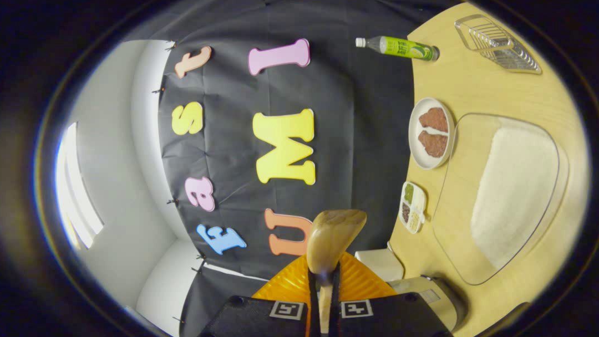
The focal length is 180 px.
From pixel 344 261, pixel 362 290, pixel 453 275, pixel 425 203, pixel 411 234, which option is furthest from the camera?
pixel 411 234

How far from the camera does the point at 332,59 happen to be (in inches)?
22.54

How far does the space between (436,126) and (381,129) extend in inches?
10.72

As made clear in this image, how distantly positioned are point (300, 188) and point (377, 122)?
0.453m

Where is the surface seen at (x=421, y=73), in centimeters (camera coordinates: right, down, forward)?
(38.4, -37.4, 40.4)

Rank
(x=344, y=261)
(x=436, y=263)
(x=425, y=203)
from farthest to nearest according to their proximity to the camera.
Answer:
(x=425, y=203) → (x=436, y=263) → (x=344, y=261)

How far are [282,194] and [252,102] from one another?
49.4 centimetres

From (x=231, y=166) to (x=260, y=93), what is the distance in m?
0.412

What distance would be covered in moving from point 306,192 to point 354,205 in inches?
8.58

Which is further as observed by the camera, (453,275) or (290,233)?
(290,233)

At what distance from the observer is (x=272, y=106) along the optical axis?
0.709 m

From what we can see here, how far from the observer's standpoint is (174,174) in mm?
909

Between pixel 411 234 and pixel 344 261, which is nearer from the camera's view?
pixel 344 261

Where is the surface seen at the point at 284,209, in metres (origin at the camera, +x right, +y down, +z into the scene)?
(-0.075, 0.218, 0.823)

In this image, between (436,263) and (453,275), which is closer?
(453,275)

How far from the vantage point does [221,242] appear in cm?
96.8

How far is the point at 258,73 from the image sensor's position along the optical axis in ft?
2.158

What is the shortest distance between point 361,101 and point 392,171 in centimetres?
34.4

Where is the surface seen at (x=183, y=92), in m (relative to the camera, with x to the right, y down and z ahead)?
(-0.676, -0.503, 0.767)

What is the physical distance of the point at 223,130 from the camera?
2.584ft

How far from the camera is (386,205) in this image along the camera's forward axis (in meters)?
0.688

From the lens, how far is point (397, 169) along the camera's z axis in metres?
0.651

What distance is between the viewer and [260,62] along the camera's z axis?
2.061 ft
